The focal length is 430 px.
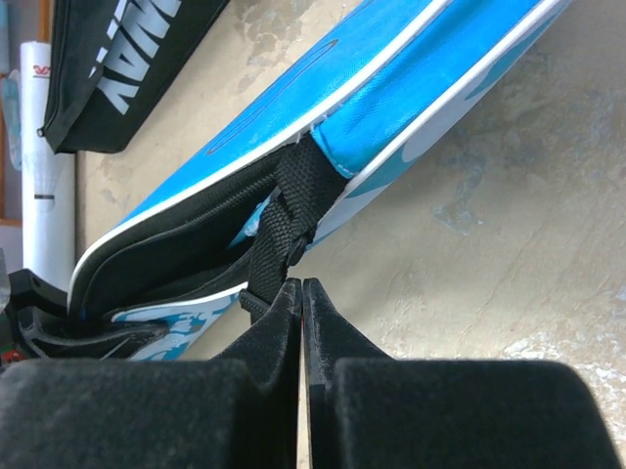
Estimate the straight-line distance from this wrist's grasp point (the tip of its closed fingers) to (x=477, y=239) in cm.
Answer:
18.9

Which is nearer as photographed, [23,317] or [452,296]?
[23,317]

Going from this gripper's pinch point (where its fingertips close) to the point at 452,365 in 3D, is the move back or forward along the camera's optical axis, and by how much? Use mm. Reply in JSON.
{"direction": "back", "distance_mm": 115}

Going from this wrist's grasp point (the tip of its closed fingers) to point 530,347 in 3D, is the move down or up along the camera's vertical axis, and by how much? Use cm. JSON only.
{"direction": "down", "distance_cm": 5.7}

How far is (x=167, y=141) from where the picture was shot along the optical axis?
0.493 metres

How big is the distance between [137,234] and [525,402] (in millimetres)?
215

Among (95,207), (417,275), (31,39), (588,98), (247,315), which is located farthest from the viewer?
(31,39)

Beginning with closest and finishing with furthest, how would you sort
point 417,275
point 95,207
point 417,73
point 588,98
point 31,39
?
1. point 417,73
2. point 588,98
3. point 417,275
4. point 95,207
5. point 31,39

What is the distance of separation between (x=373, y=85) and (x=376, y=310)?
0.216 meters

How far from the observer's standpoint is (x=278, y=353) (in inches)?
3.19

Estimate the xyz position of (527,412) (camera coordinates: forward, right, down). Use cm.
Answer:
(3.2, 1.6, 1.4)

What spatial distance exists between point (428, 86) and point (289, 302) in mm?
99

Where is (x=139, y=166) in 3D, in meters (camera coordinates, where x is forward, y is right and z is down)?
(0.528, -0.217, -0.085)

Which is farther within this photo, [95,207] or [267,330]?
[95,207]

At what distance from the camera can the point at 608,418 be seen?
0.831 feet

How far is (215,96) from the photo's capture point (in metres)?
0.446

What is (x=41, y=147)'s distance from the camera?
1.868ft

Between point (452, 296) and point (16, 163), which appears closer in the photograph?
point (452, 296)

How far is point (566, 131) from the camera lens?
265 millimetres

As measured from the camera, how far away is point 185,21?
41.4 centimetres

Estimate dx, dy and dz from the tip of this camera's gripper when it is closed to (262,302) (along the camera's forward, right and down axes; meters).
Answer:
(0.040, -0.019, 0.013)

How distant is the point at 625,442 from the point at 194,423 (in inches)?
12.26

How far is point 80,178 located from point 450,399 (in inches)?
26.90

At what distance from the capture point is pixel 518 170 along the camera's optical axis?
281mm

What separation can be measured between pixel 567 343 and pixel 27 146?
2.149ft

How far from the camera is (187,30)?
42.6cm

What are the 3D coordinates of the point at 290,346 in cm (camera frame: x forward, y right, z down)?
(8.9, -0.5, 2.3)
